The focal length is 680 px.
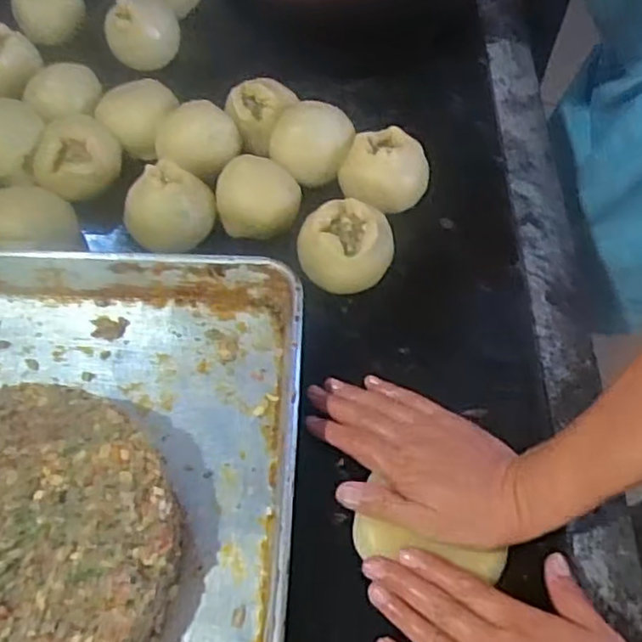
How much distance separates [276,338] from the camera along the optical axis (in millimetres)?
536

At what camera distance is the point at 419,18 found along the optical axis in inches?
34.05

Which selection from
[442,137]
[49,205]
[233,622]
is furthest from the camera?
[442,137]

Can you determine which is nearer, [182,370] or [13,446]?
[13,446]

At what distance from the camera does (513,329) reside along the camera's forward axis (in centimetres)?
57.4

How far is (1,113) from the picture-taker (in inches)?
23.71

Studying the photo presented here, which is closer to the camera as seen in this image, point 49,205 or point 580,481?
point 580,481

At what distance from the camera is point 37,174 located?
1.935 feet

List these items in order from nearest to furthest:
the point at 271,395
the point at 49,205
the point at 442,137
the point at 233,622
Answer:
the point at 233,622 → the point at 271,395 → the point at 49,205 → the point at 442,137

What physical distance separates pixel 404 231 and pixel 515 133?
19.4 centimetres

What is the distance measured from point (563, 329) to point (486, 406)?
11.4cm

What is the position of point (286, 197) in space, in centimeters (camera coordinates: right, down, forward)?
(-2.9, -10.4, 57.4)

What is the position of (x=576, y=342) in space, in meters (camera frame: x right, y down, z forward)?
(0.213, 0.018, 0.570)

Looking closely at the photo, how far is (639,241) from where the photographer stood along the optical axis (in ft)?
2.747

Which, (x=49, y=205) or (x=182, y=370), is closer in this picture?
(x=182, y=370)

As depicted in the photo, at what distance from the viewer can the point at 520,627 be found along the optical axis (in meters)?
0.390

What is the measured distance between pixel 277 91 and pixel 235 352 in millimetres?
254

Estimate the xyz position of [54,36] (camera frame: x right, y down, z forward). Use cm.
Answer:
(-28.7, -30.6, 73.5)

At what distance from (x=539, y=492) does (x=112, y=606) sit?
256mm

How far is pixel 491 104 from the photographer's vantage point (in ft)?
2.360

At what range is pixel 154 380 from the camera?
0.519 m

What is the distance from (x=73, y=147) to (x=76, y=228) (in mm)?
71
